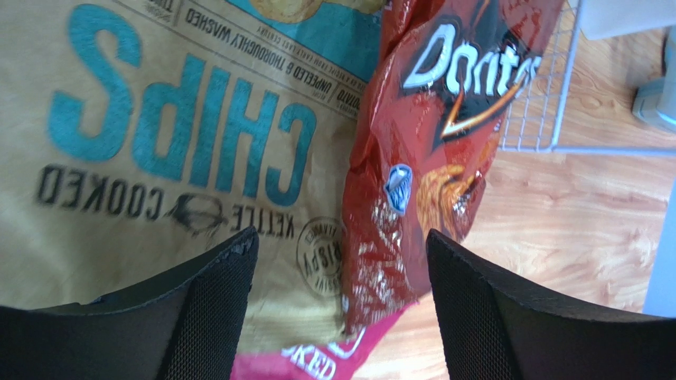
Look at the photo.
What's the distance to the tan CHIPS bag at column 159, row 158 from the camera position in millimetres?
About 134mm.
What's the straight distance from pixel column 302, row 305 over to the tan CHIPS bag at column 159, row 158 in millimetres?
About 94mm.
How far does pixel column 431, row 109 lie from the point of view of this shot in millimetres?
About 163mm.
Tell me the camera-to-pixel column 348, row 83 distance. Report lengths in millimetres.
About 178mm.
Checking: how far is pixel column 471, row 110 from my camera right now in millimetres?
About 177mm.
